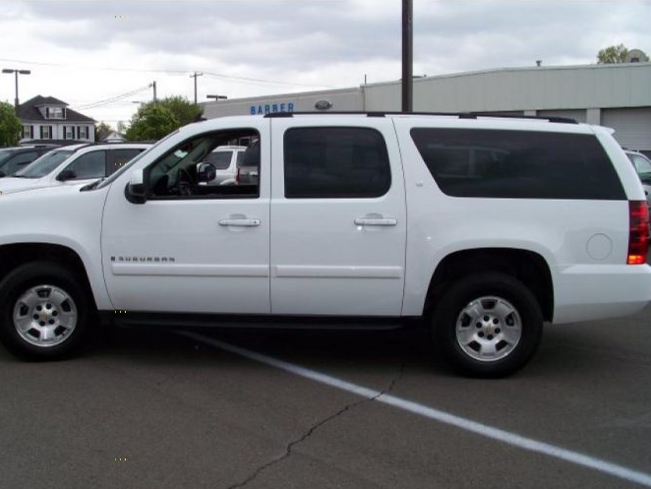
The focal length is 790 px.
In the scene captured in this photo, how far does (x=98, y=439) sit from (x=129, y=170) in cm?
242

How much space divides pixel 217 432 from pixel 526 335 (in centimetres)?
260

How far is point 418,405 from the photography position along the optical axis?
5.66 m

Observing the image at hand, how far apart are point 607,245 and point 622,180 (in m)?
0.52

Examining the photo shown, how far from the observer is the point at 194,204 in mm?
6315

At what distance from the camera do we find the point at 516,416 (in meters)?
5.48

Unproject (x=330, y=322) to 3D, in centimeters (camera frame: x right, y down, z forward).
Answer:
(4, 63, 634)

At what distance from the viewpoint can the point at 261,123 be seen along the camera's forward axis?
645 cm

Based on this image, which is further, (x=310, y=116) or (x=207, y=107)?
(x=207, y=107)

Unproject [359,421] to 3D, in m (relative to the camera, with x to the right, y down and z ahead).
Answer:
(0.23, 1.20, 5.31)

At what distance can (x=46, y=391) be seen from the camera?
5.87m

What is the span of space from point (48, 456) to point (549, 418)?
3.29m

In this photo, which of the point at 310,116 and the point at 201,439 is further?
the point at 310,116

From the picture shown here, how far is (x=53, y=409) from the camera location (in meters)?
5.45

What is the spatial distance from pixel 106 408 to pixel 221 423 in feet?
2.90

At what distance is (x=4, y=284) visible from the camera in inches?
254

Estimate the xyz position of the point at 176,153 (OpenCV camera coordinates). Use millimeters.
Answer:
(-1248, -758, 6595)

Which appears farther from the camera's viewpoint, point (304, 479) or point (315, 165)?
point (315, 165)

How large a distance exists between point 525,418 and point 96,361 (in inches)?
141

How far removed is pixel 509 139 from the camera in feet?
20.6

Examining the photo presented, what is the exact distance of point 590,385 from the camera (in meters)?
6.25

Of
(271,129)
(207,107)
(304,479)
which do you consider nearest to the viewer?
(304,479)

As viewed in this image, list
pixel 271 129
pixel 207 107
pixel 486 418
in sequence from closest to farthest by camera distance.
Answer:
pixel 486 418
pixel 271 129
pixel 207 107
